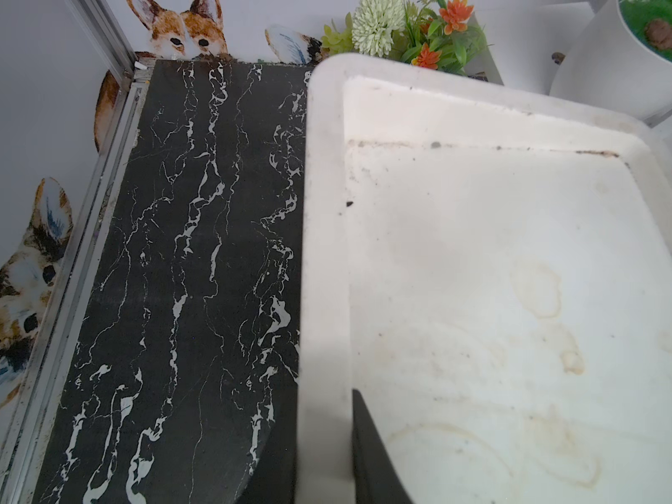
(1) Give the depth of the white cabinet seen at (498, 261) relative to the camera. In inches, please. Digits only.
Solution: 5.0
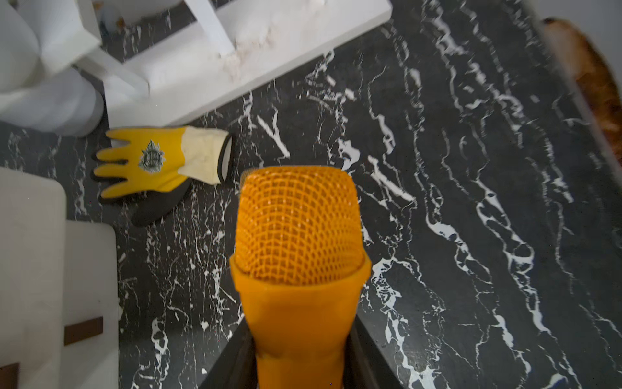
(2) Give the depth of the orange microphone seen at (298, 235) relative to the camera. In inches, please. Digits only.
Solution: 2.7
